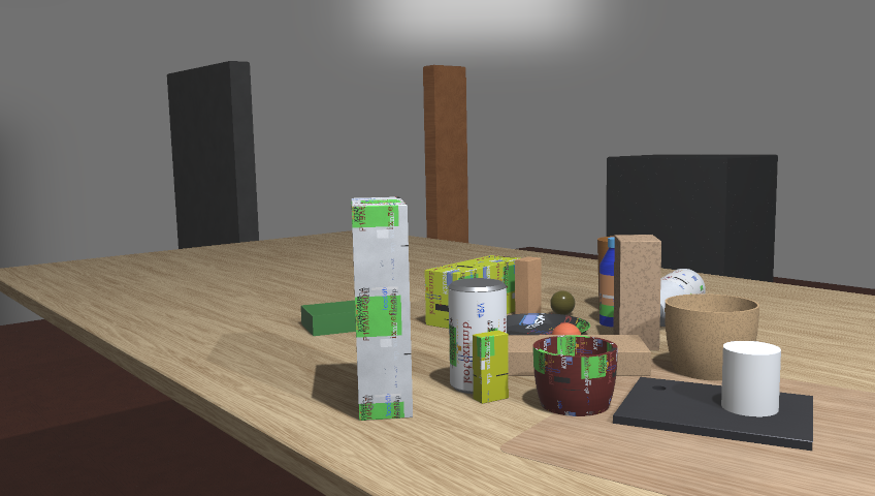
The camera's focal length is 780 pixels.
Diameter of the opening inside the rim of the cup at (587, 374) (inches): 3
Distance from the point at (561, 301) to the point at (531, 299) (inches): 2
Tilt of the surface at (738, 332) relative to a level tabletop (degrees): 86
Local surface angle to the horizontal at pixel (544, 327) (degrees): 2
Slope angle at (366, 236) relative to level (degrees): 90
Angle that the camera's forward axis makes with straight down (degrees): 82
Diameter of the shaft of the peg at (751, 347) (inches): 2
